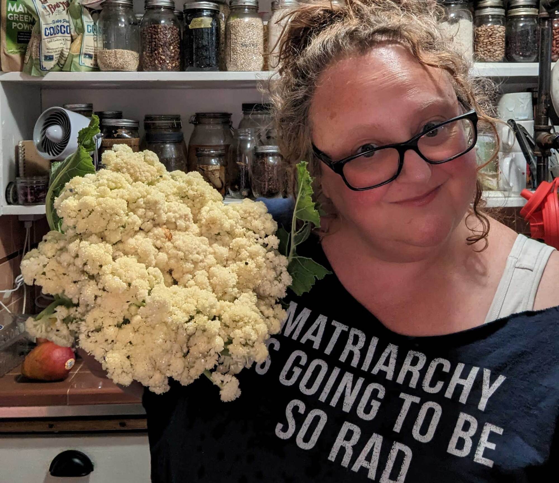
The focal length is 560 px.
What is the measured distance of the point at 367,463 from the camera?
729mm

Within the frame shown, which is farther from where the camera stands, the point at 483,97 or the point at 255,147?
the point at 255,147

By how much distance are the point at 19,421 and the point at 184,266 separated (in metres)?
0.96

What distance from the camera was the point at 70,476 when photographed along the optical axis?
135cm

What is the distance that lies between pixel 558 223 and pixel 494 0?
814 mm

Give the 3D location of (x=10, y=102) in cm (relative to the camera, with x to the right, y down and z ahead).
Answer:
(-74, -39, 156)

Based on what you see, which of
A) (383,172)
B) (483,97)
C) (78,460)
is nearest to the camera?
(383,172)

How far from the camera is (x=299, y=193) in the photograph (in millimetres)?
689

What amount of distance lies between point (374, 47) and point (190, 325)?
1.43 feet

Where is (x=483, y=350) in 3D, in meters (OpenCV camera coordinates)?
(0.27, 0.14, 0.74)

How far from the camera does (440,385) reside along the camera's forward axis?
74 cm

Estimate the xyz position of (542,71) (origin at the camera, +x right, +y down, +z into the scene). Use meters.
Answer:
(0.55, -0.36, 1.19)

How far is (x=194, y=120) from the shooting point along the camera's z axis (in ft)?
5.30

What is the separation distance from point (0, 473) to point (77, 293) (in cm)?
101

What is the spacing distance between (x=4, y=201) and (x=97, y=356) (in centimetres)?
108

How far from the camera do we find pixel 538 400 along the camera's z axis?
70cm

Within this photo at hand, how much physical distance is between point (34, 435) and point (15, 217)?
0.67m

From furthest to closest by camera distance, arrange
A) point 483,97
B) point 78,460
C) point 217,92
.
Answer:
point 217,92 → point 78,460 → point 483,97

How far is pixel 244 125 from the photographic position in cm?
164

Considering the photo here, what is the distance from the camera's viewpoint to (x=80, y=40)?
1481 millimetres

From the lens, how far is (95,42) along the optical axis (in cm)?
151

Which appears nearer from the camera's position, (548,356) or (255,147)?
(548,356)
